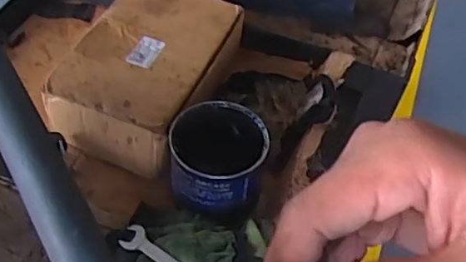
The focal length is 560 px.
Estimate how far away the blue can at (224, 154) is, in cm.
59.5
